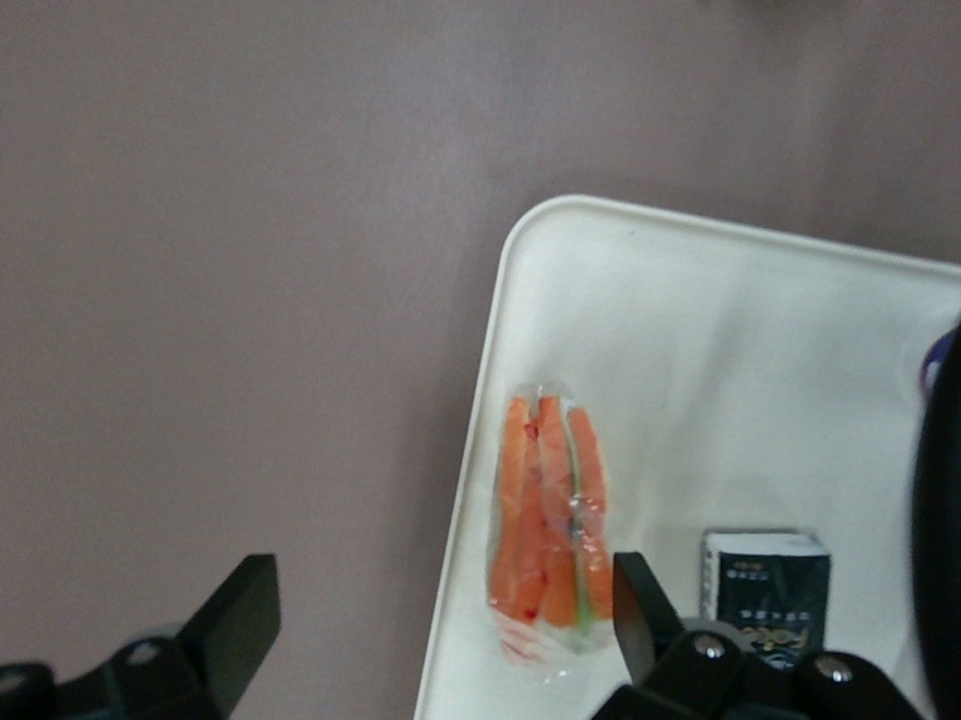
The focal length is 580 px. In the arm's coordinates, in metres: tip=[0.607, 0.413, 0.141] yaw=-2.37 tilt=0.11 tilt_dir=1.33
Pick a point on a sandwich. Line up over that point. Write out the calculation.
Sandwich: at (551, 525)
Going straight down, the gripper lands at: (494, 414)
Gap right in the picture ~ 0.027 m
Gap up in the picture ~ -0.026 m
Picture right, in the arm's axes = (cos(yaw), sin(yaw)) = (cos(-2.37), sin(-2.37)) = (-0.717, -0.697)
Picture up, in the arm's axes = (-sin(yaw), cos(yaw)) = (0.697, -0.717)
Move = gap right * picture right + gap up * picture up = 0.027 * (-0.717, -0.697) + (-0.026) * (0.697, -0.717) = (-0.037, 0.000) m
New position = tip + move = (0.607, 0.413) + (-0.037, 0.000) = (0.570, 0.413) m
Length of the move = sqrt((-0.037)**2 + 0.000**2) = 0.037 m
Lined up before moving (within 0.02 m)? 0.037 >= 0.02, so no
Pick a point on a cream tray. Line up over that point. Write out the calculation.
Cream tray: at (750, 362)
Going straight down, the gripper lands at: (494, 414)
Gap right in the picture ~ 0.124 m
Gap up in the picture ~ 0.026 m
Picture right, in the arm's axes = (cos(yaw), sin(yaw)) = (cos(-2.37), sin(-2.37)) = (-0.717, -0.697)
Picture up, in the arm's axes = (-sin(yaw), cos(yaw)) = (0.697, -0.717)
Move = gap right * picture right + gap up * picture up = 0.124 * (-0.717, -0.697) + 0.026 * (0.697, -0.717) = (-0.071, -0.105) m
New position = tip + move = (0.607, 0.413) + (-0.071, -0.105) = (0.536, 0.308) m
Length of the move = sqrt((-0.071)**2 + (-0.105)**2) = 0.127 m
Lined up before moving (within 0.02 m)? 0.127 >= 0.02, so no
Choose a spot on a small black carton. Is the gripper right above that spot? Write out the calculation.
Small black carton: at (766, 576)
Going straight down, the gripper lands at: (494, 414)
Gap right in the picture ~ 0.128 m
Gap up in the picture ~ -0.071 m
Picture right, in the arm's axes = (cos(yaw), sin(yaw)) = (cos(-2.37), sin(-2.37)) = (-0.717, -0.697)
Picture up, in the arm's axes = (-sin(yaw), cos(yaw)) = (0.697, -0.717)
Move = gap right * picture right + gap up * picture up = 0.128 * (-0.717, -0.697) + (-0.071) * (0.697, -0.717) = (-0.141, -0.038) m
New position = tip + move = (0.607, 0.413) + (-0.141, -0.038) = (0.466, 0.375) m
Length of the move = sqrt((-0.141)**2 + (-0.038)**2) = 0.146 m
Lined up (within 0.02 m)? 0.146 >= 0.02, so no
